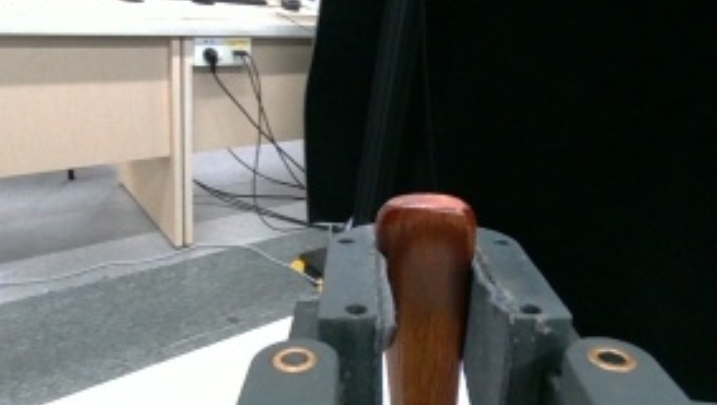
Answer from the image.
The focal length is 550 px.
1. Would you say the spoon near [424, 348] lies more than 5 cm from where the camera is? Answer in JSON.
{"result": true}
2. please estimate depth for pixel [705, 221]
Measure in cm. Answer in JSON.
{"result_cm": 104.7}
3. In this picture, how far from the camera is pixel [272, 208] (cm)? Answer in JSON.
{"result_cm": 213.9}
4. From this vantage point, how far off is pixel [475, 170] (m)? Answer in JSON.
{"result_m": 1.453}
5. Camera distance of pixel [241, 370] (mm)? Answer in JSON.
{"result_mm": 480}
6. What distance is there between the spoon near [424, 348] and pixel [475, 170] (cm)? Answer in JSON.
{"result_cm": 140.0}
